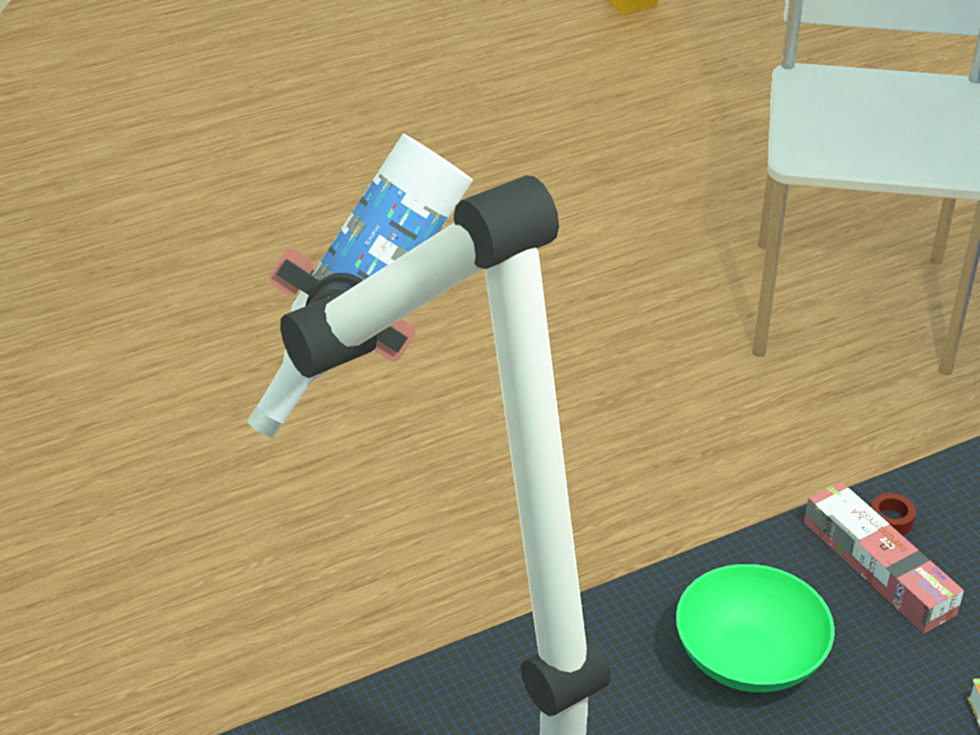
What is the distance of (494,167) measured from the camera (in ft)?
12.977

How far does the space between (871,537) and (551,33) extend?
9.616 feet

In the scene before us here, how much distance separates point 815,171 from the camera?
122.59 inches

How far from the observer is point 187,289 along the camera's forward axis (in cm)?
359.2

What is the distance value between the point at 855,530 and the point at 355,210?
0.645 metres

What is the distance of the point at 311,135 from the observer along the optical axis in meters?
4.063

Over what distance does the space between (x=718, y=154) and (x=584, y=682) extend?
276.4 centimetres

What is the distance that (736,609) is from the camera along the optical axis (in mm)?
1692

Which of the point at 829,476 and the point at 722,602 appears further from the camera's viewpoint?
the point at 829,476

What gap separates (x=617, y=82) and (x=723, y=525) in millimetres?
1586

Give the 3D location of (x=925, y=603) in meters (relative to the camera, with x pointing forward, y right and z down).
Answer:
(1.660, 0.439, 0.238)

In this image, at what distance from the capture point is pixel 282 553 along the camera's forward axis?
2.996m

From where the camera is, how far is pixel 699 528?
3041 millimetres

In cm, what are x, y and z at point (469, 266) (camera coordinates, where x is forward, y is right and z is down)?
(120.2, -1.5, -7.4)

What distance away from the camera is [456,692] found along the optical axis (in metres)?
1.626

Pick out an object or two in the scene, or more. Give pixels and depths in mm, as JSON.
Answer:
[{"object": "box", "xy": [883, 557], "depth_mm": 1708}]

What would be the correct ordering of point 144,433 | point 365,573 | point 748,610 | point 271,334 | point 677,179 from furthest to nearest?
1. point 677,179
2. point 271,334
3. point 144,433
4. point 365,573
5. point 748,610

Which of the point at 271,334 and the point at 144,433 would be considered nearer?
the point at 144,433
